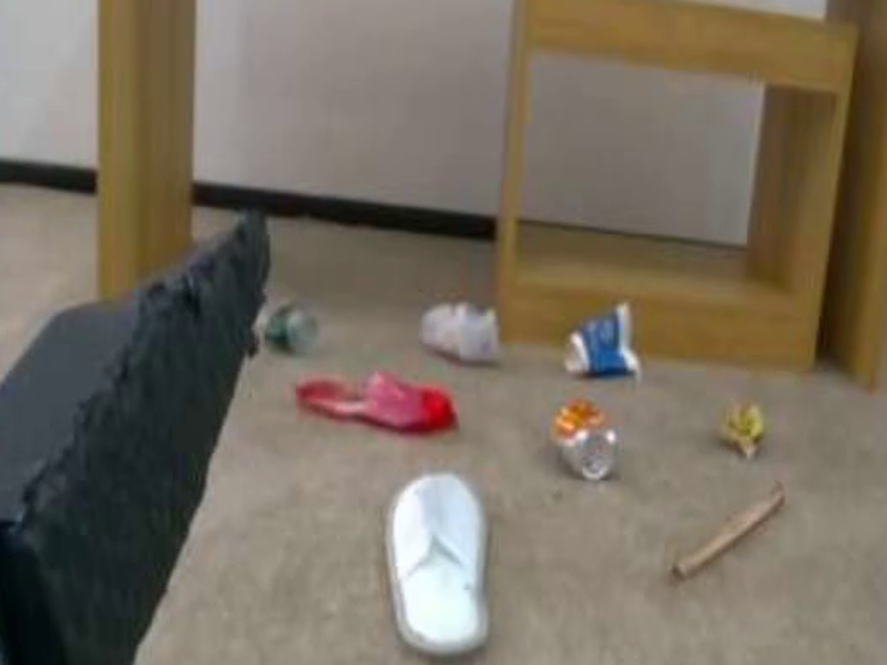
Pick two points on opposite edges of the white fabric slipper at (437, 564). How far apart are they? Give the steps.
True span ≈ 9.5 cm
Edge pixels: (389, 565), (483, 564)
Span in the image = √((483 - 389)² + (565 - 564)²) = 94 px
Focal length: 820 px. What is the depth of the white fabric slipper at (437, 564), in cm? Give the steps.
Depth = focal length × true span / span in the image = 820 × 9.5 / 94 = 82.9 cm
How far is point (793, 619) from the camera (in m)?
0.854
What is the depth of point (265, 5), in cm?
191.6
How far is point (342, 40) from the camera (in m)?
1.939
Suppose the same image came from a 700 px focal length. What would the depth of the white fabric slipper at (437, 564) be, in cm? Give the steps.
Depth = focal length × true span / span in the image = 700 × 9.5 / 94 = 70.7 cm
